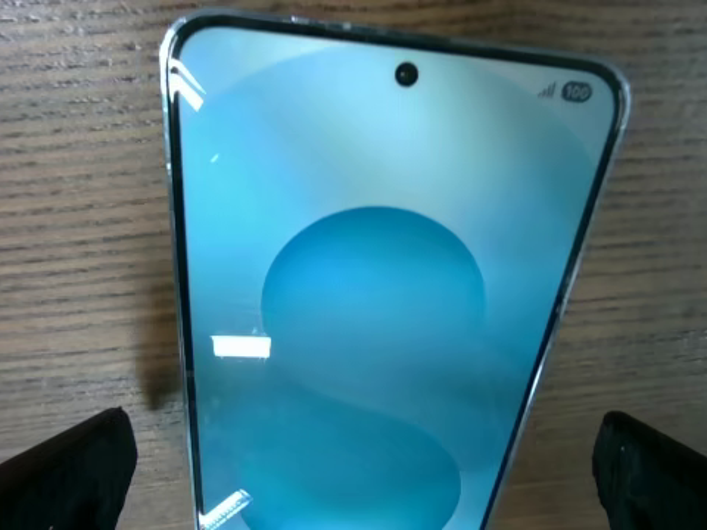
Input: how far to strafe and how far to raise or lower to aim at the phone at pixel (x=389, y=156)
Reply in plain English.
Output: Slide 0.4 centimetres right and 5.4 centimetres up.
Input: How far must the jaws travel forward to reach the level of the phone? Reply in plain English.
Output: 0.6 centimetres from the fingertips.
